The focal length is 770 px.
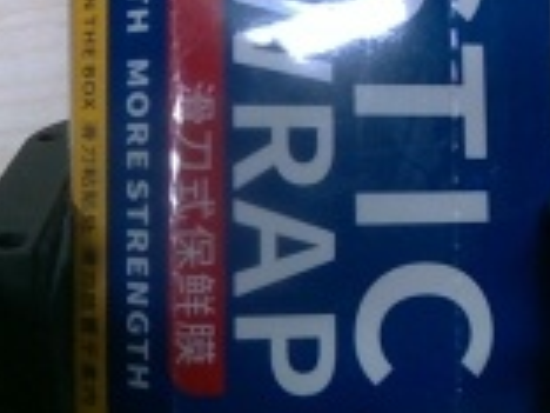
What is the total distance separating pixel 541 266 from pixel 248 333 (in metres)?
0.032

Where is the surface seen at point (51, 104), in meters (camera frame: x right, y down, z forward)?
(-0.057, -0.026, 0.191)

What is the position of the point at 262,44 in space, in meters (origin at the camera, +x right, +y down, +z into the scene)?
(-0.001, -0.016, 0.075)

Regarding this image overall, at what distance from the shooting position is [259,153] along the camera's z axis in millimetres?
75

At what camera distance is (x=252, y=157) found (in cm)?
7.5

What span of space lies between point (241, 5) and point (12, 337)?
39 mm

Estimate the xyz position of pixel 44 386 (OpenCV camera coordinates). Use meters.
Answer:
(-0.022, 0.017, 0.073)

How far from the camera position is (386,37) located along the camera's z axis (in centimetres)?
7.8

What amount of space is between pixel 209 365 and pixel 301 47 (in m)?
0.032

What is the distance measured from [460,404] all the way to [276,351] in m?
0.020

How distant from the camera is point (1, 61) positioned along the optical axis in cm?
18.8

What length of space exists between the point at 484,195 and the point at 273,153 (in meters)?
0.023

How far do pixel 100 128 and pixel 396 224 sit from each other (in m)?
0.031

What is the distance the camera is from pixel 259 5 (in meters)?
0.075

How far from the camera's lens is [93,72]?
7.6cm

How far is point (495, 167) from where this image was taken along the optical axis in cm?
8.1

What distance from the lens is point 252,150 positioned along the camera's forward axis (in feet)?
0.247

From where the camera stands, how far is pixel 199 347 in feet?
0.246
